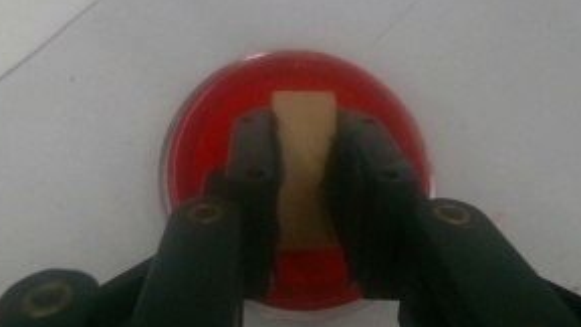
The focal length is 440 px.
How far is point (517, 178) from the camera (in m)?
0.146
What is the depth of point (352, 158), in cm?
8.7
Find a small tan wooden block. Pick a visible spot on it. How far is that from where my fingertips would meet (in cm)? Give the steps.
Where the fingertips would meet: at (302, 158), depth ≈ 11.2 cm
Small tan wooden block: at (305, 158), depth ≈ 9.8 cm
Forward = object depth − fingertip depth = 9.8 − 11.2 = -1.4 cm
Right of the fingertips ≈ 0.0 cm
Down from the fingertips ≈ -0.1 cm
Straight-line distance = √(forward² + right² + down²) = √((-1.4)² + 0.0² + (-0.1)²) = 1.4 cm
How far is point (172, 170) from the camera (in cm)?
12.3
